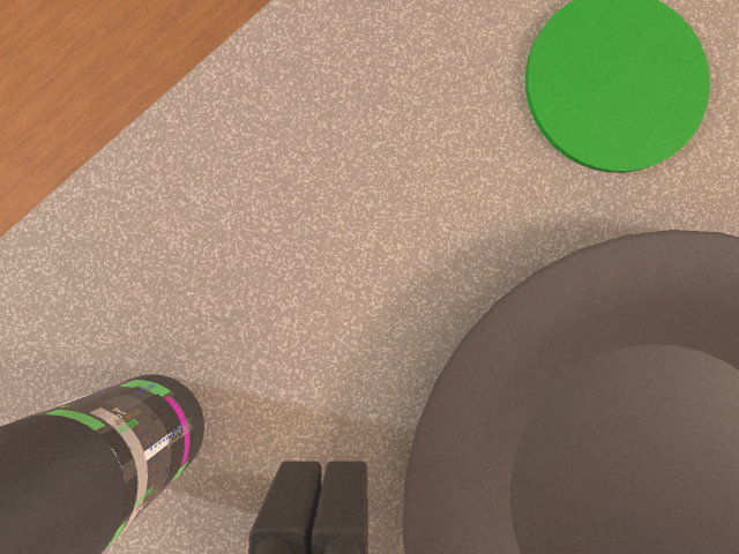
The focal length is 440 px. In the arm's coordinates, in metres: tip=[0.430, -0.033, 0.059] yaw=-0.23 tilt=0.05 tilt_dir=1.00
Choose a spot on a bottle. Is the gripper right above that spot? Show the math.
Bottle: pixel (94, 464)
Going straight down, the gripper lands at: (341, 390)
Error right in the image ≈ -0.072 m
Error up in the image ≈ -0.005 m
Image right, in the arm's axes = (cos(yaw), sin(yaw)) = (cos(-0.23), sin(-0.23)) = (0.974, -0.228)
Image up, in the arm's axes = (-sin(yaw), cos(yaw)) = (0.228, 0.974)
Move = error right × image right + error up × image up = -0.072 × (0.974, -0.228) + (-0.005) × (0.228, 0.974) = (-0.071, 0.012) m
Target = tip + move = (0.430, -0.033) + (-0.071, 0.012) = (0.359, -0.021) m
Distance to move = √((-0.071)² + 0.012²) = 0.072 m
Lined up (within 0.02 m)? 0.072 ≥ 0.02, so no
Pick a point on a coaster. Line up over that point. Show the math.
Coaster: pixel (617, 83)
Going straight down, the gripper lands at: (341, 390)
Error right in the image ≈ 0.141 m
Error up in the image ≈ 0.158 m
Image right, in the arm's axes = (cos(yaw), sin(yaw)) = (cos(-0.23), sin(-0.23)) = (0.974, -0.228)
Image up, in the arm's axes = (-sin(yaw), cos(yaw)) = (0.228, 0.974)
Move = error right × image right + error up × image up = 0.141 × (0.974, -0.228) + 0.158 × (0.228, 0.974) = (0.173, 0.122) m
Target = tip + move = (0.430, -0.033) + (0.173, 0.122) = (0.603, 0.089) m
Distance to move = √(0.173² + 0.122²) = 0.212 m
Lined up already (within 0.02 m)? 0.212 ≥ 0.02, so no
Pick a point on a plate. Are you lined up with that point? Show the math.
Plate: pixel (590, 410)
Going straight down, the gripper lands at: (341, 390)
Error right in the image ≈ 0.124 m
Error up in the image ≈ -0.009 m
Image right, in the arm's axes = (cos(yaw), sin(yaw)) = (cos(-0.23), sin(-0.23)) = (0.974, -0.228)
Image up, in the arm's axes = (-sin(yaw), cos(yaw)) = (0.228, 0.974)
Move = error right × image right + error up × image up = 0.124 × (0.974, -0.228) + (-0.009) × (0.228, 0.974) = (0.119, -0.037) m
Target = tip + move = (0.430, -0.033) + (0.119, -0.037) = (0.549, -0.070) m
Distance to move = √(0.119² + (-0.037)²) = 0.125 m
Lined up (within 0.02 m)? 0.125 ≥ 0.02, so no
